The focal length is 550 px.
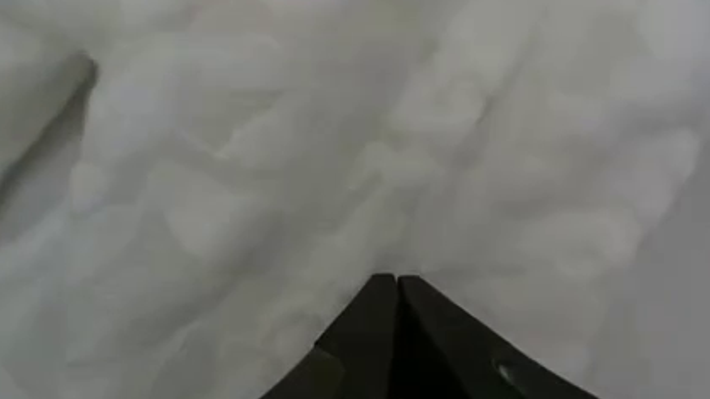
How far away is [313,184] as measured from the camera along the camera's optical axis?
11.3 centimetres

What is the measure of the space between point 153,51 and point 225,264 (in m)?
0.046

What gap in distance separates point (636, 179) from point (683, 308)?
1.13 inches

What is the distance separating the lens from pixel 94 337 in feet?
0.335

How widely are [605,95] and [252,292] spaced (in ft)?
0.281

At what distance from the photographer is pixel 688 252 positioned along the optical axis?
118 millimetres

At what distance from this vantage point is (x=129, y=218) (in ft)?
0.349

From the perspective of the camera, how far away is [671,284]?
0.117m

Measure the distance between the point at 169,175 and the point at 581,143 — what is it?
0.282 feet

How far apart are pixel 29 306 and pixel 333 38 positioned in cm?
8.1

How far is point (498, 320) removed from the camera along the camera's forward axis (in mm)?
111

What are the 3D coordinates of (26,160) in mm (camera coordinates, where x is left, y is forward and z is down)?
(69, 114, -8)

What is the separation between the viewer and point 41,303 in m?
0.104

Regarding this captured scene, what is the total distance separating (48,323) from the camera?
10.3 centimetres

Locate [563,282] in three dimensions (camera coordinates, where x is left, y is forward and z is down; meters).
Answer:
(-0.043, 0.114, 0.017)

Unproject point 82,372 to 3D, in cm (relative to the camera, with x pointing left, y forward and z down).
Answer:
(5.2, 10.2, 3.3)

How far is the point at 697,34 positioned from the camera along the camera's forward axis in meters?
0.124

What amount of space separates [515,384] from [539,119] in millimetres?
70
